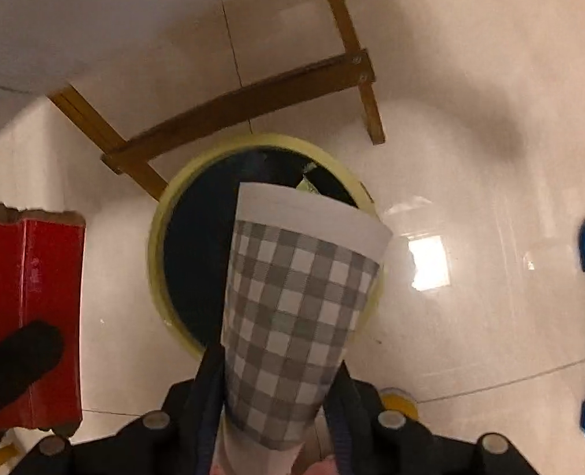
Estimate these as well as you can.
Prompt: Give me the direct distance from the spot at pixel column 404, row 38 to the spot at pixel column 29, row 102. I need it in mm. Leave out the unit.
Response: 582

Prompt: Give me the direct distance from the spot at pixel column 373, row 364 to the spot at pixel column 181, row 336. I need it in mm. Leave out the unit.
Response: 327

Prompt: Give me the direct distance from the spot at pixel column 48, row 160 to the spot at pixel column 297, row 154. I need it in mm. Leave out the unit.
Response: 792

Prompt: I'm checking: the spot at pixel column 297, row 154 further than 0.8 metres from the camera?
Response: No

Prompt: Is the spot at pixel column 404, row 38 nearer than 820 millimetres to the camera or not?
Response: Yes

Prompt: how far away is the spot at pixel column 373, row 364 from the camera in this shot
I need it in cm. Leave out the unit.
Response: 53.3

